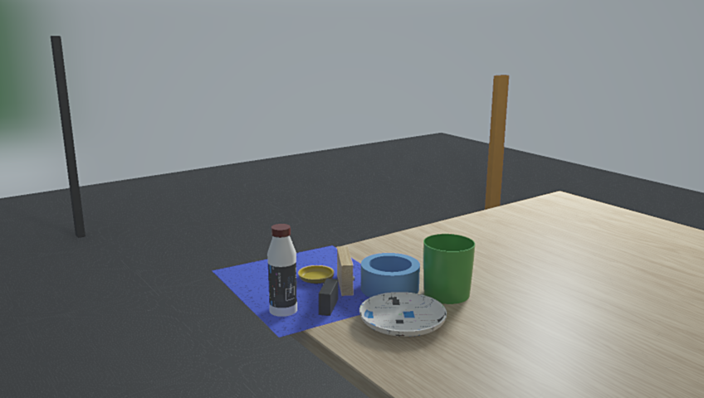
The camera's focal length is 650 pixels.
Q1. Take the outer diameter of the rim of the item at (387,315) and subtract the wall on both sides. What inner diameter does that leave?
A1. 13.3 centimeters

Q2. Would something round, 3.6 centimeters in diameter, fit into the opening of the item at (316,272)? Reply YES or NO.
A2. YES

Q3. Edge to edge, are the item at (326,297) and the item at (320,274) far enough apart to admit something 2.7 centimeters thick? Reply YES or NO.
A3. YES

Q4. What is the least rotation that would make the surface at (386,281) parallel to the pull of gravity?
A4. 0°

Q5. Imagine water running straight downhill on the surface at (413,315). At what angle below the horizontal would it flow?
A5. 0°

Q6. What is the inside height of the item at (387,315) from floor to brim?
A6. 1.4 centimeters

